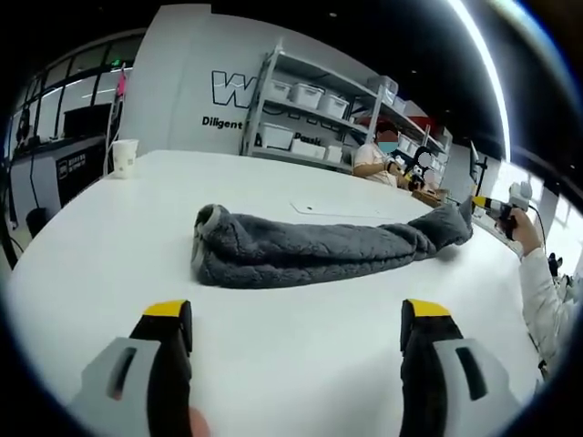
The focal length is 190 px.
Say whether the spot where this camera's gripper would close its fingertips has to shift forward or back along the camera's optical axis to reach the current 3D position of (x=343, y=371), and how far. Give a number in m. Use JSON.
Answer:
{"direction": "back", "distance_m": 0.023}

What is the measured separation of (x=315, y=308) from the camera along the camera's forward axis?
16.0 cm

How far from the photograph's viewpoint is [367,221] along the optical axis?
414 mm

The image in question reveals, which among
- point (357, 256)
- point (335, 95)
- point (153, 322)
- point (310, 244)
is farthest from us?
point (335, 95)

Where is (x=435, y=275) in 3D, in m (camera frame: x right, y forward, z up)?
(0.240, 0.251, -0.097)

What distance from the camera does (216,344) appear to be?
0.104 metres

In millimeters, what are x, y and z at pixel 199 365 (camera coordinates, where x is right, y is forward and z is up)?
(-61, 84, -94)

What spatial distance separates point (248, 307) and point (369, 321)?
0.366 feet

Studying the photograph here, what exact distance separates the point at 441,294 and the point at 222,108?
2634mm

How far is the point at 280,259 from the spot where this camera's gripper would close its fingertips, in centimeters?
5.6

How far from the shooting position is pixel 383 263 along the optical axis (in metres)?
0.237

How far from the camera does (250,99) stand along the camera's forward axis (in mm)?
2129

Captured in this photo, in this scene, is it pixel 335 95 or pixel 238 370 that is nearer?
pixel 238 370

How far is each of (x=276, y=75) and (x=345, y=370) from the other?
2.799 m

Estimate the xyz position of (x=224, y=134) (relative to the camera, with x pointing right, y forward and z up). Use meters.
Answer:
(-0.908, 2.217, 1.085)

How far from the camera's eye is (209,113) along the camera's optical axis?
2006 mm

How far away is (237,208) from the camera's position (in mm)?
319

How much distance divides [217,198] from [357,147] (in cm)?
322.2

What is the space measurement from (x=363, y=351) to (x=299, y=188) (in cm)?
45.0

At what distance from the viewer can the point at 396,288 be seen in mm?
208

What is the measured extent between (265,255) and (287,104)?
79.23 inches

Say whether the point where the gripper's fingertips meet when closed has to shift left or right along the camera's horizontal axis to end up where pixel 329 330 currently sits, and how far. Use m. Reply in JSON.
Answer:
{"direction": "right", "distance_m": 0.031}

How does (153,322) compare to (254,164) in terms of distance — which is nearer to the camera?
(153,322)

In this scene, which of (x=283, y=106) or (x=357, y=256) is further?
(x=283, y=106)

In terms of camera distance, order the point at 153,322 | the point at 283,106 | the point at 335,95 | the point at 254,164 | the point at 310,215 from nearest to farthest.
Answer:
the point at 153,322
the point at 310,215
the point at 254,164
the point at 283,106
the point at 335,95

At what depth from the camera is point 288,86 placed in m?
1.819

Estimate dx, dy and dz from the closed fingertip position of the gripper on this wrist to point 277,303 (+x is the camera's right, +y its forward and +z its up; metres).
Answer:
(-0.012, 0.032, -0.024)
